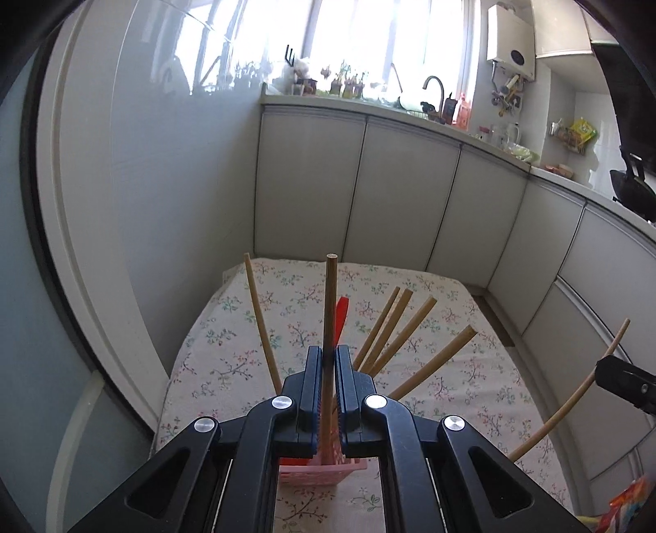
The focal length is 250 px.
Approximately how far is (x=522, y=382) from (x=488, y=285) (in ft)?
3.167

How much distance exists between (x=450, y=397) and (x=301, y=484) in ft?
0.860

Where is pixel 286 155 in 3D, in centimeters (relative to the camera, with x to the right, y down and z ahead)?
(-16.9, -52.1, 88.4)

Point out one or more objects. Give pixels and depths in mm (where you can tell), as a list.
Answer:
- floral tablecloth (230, 328): 397 mm
- pink mesh basket (324, 468)
- upright chopstick (330, 295): 125 mm
- red utensil (340, 316)

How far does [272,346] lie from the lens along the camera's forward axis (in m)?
0.393

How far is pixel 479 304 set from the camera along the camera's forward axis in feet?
3.853

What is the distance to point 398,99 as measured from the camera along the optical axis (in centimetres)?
108.9

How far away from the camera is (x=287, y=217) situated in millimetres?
1030

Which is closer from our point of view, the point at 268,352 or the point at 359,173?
the point at 268,352

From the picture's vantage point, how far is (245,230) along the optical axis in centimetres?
95.6

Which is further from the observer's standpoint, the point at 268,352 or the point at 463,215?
the point at 463,215

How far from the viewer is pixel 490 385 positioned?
1.208ft

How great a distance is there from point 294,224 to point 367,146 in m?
0.448

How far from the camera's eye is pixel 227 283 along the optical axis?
60.4cm

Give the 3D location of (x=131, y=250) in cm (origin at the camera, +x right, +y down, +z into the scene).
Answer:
(-32.8, -6.2, 32.2)

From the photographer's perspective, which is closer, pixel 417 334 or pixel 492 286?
pixel 417 334

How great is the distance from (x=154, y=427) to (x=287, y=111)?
1.016 metres

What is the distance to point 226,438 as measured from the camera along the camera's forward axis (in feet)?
0.214
